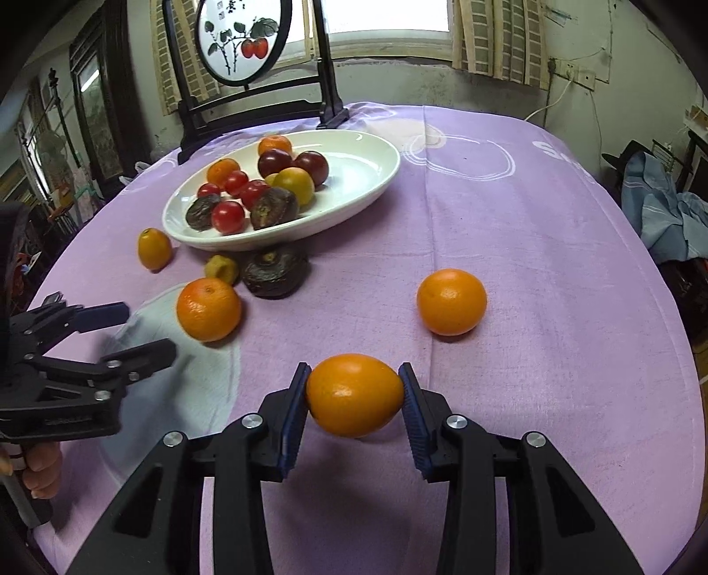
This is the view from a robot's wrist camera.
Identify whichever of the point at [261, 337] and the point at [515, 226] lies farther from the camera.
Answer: point at [515, 226]
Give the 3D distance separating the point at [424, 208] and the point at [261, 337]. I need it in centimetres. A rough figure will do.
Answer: 17
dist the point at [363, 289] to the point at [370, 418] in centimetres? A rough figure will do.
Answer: 10
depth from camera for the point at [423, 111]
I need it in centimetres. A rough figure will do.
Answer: 42
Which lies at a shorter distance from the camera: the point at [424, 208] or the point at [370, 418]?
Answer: point at [370, 418]
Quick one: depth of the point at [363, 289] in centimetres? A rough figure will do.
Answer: 18
